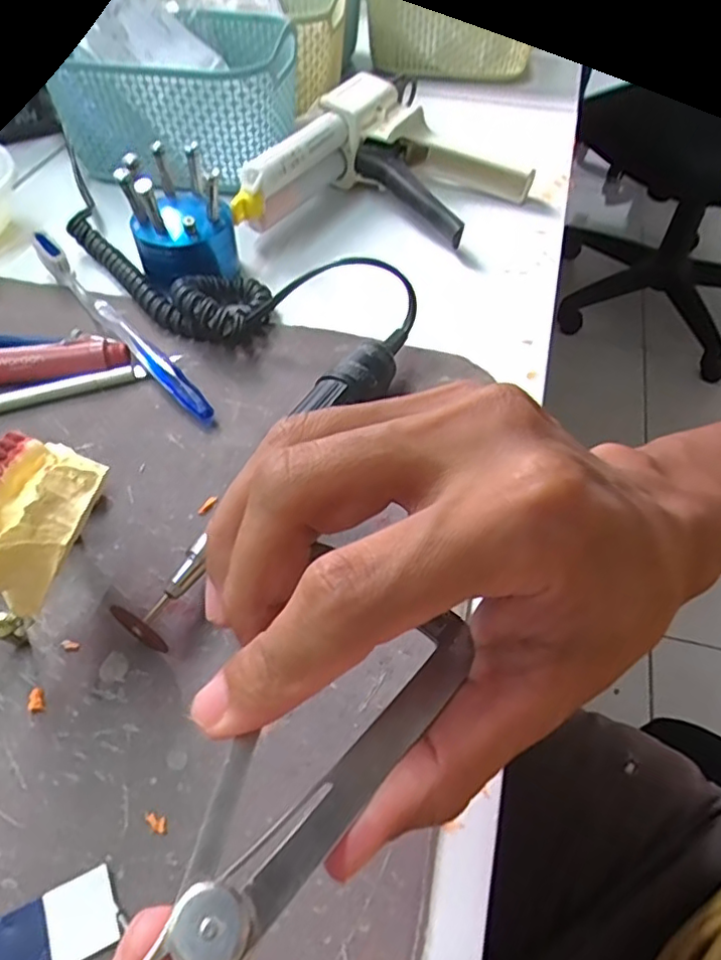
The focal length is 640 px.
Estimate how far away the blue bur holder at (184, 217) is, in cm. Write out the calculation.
Edges: (157, 140), (200, 275)
Physical span across the view: about 8.5 cm
Span in pixels = sqrt((200 - 157)^2 + (275 - 140)^2) = 142 px
Distance = focal length * physical span / span in pixels = 640 * 8.5 / 142 = 38.3 cm
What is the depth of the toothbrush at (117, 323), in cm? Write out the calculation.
Edges: (33, 239), (214, 422)
Physical span across the view: about 14.2 cm
Span in pixels = sqrt((214 - 33)^2 + (422 - 239)^2) = 257 px
Distance = focal length * physical span / span in pixels = 640 * 14.2 / 257 = 35.4 cm
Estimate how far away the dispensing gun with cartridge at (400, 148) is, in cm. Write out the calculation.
Edges: (242, 165), (530, 190)
Physical span across the view: about 19.2 cm
Span in pixels = sqrt((530 - 242)^2 + (190 - 165)^2) = 289 px
Distance = focal length * physical span / span in pixels = 640 * 19.2 / 289 = 42.5 cm
